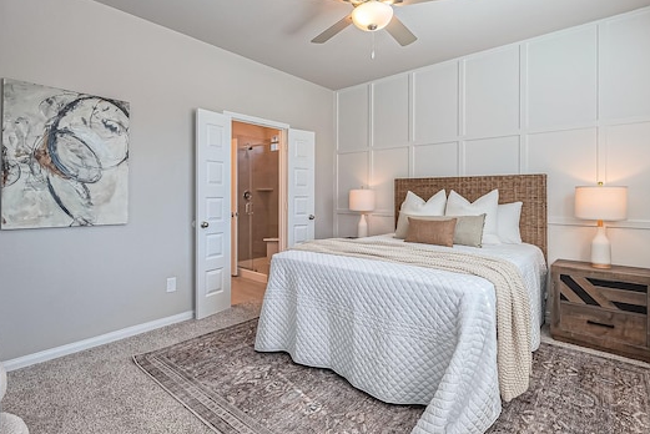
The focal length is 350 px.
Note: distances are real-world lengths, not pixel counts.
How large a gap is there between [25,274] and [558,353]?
12.6 feet

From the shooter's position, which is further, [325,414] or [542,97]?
[542,97]

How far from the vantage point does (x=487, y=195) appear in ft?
11.3

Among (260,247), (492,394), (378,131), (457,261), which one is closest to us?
(492,394)

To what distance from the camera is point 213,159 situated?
333cm

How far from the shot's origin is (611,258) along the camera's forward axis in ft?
10.1

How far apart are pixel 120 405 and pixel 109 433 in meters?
0.24

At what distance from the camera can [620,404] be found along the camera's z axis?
2.06 meters

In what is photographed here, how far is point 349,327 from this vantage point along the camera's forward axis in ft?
7.06

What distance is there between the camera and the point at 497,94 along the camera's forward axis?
3563mm

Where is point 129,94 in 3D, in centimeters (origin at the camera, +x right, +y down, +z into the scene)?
(-163, -102, 277)

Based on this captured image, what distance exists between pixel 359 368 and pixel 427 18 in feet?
8.98

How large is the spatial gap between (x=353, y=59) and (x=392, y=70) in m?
0.60

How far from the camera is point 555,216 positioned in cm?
331

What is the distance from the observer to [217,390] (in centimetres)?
206

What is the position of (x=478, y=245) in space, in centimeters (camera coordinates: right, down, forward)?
(130, 24, 307)

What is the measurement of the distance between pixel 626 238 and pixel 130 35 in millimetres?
4412

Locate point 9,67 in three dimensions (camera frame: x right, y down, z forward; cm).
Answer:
(-210, -99, 217)

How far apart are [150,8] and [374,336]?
2.95 meters

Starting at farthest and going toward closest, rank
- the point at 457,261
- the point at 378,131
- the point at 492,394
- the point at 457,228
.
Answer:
the point at 378,131, the point at 457,228, the point at 457,261, the point at 492,394

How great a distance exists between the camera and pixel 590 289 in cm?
280

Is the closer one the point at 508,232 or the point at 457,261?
the point at 457,261
